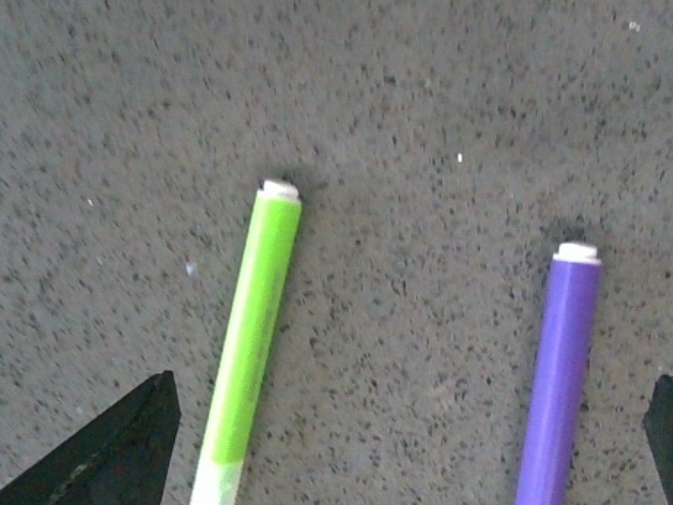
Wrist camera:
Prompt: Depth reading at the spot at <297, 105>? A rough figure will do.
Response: 203 mm

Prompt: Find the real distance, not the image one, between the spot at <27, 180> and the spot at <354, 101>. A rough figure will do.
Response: 122 mm

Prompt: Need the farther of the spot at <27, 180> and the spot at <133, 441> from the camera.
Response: the spot at <27, 180>

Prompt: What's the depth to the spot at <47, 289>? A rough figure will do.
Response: 214 mm

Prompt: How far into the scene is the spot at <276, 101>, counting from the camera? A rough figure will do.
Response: 204 mm

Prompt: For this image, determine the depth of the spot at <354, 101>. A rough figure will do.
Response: 200 mm

